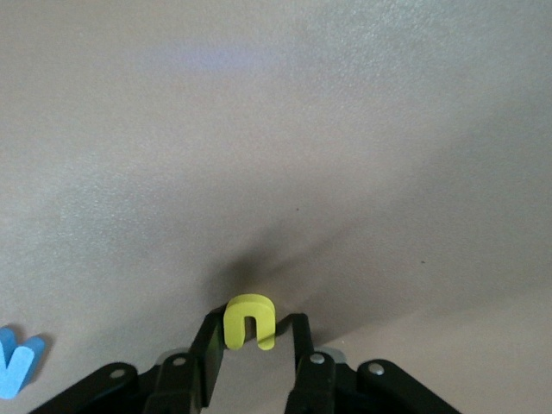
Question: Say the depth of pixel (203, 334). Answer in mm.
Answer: 137

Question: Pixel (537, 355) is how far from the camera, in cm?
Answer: 15.9

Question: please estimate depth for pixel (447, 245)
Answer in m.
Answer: 0.148

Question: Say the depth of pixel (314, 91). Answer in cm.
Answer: 13.4

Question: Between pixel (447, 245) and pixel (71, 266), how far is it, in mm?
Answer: 171

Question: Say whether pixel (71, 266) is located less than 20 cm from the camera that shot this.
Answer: yep

